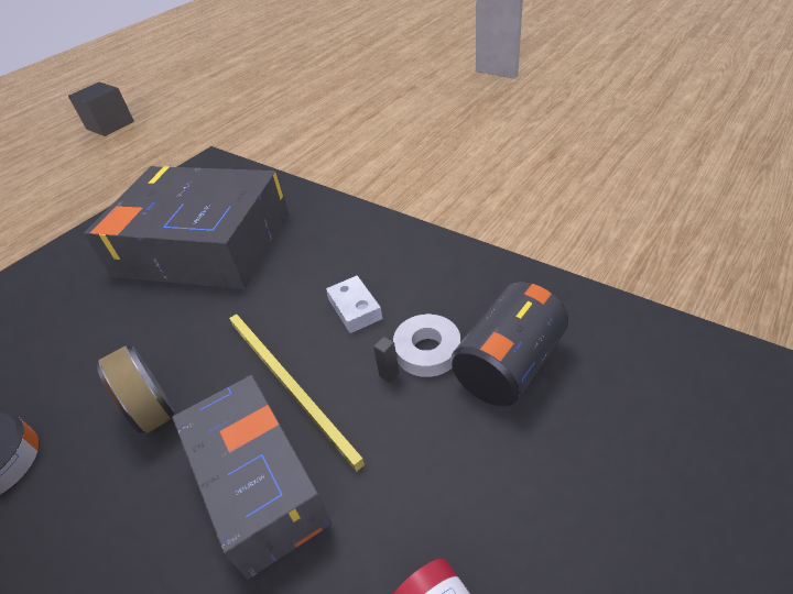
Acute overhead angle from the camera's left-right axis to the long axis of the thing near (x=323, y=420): 50 degrees
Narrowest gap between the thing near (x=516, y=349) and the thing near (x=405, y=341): 13 mm
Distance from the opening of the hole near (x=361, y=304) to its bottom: 7 mm
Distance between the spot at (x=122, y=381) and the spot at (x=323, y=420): 185 mm
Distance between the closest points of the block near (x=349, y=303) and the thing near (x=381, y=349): 66 mm
